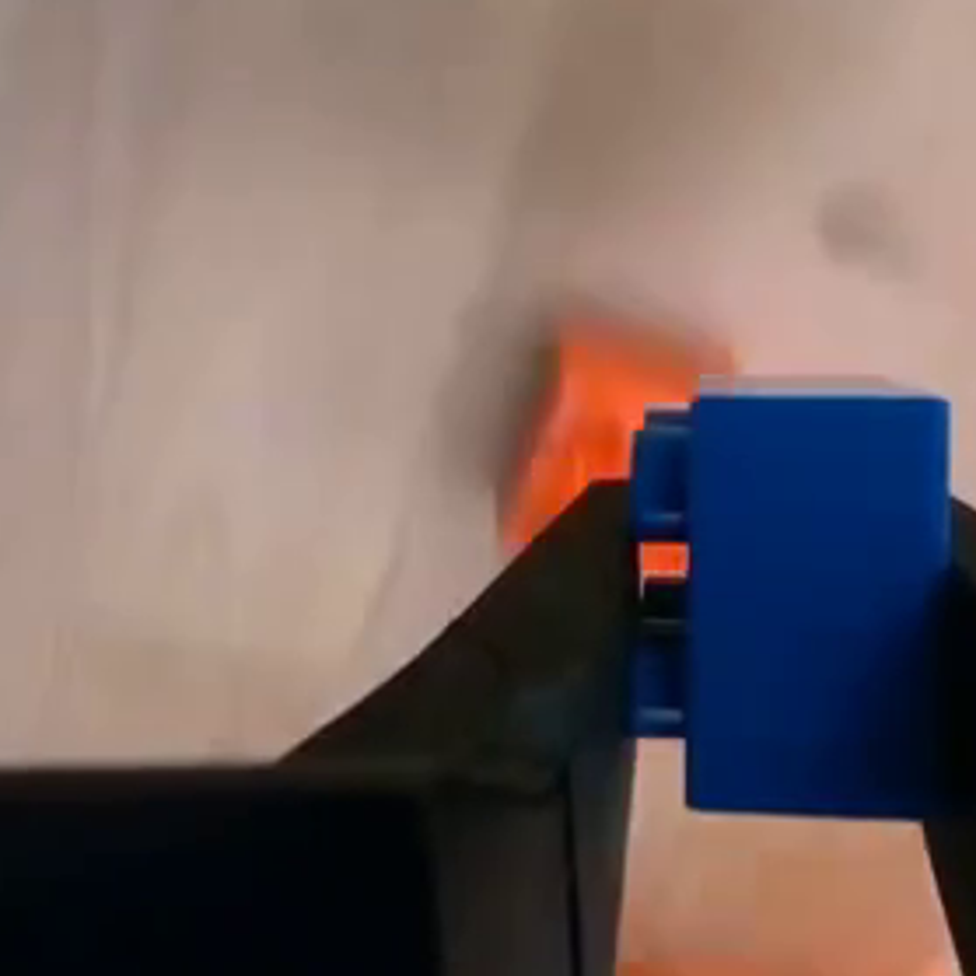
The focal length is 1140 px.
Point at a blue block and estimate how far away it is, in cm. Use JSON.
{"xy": [809, 467], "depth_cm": 8.2}
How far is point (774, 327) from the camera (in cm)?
17.7
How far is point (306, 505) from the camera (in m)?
0.179
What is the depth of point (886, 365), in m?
0.182
